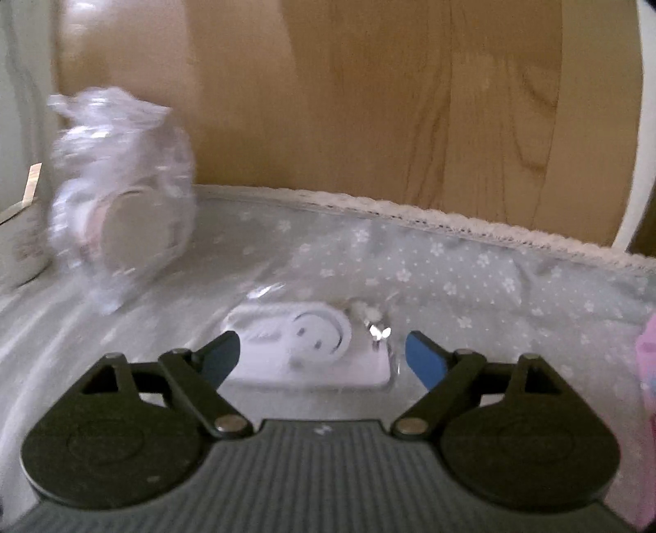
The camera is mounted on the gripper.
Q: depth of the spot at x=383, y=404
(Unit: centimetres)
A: 15.0 centimetres
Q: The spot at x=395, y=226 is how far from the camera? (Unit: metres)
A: 0.286 metres
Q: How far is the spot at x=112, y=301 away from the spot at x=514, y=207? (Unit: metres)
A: 0.367 metres
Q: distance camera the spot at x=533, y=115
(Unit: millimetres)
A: 184 millimetres
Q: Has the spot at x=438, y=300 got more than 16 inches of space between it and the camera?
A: no
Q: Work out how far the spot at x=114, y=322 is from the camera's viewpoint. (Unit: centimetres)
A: 19.7 centimetres
